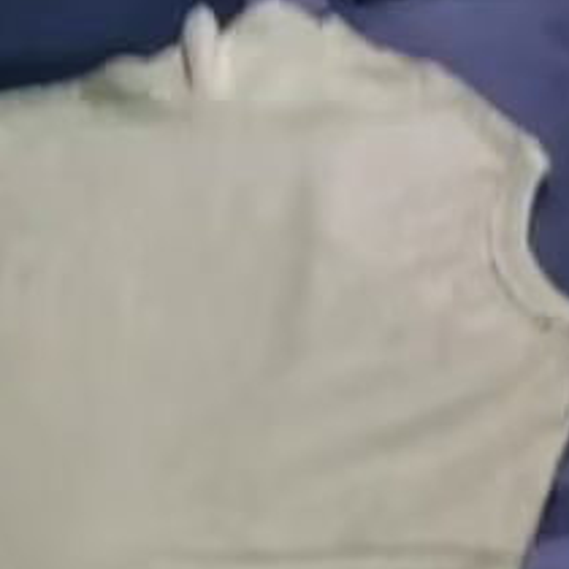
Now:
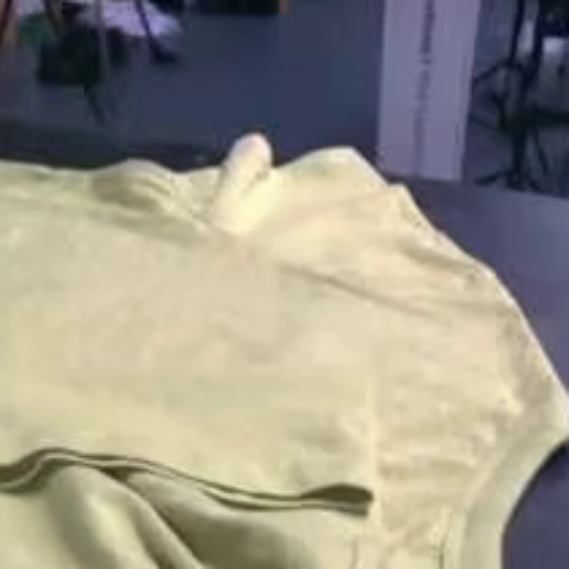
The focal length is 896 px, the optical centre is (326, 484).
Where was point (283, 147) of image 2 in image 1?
[113, 14]
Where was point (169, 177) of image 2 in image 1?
[146, 63]
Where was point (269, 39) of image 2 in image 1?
out of view
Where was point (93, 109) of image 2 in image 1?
out of view
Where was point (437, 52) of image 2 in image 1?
out of view
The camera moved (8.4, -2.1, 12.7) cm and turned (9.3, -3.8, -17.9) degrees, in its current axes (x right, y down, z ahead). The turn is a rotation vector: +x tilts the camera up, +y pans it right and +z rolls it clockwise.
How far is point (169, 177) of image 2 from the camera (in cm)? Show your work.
In image 1: (146, 63)
Lens distortion: small
Corrected for the turn = (146, 63) rotated by (-9.3, 3.8, 17.9) degrees = (322, 206)
Shift in x = 322 − 169 = 153 px
Pixels from centre = 322 − 326 = -4 px
Depth = (focal length × move right − pixels from centre × move ahead) / shift = (896 × 8.4 − (-4) × 12.7) / 153 = (7526.4 − (-50.8)) / 153 = 7577.2 / 153 = 49.5 cm
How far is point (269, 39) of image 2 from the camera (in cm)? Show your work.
In image 1: out of view, so can't triangulate
Estimated depth ≈ 432.4 cm
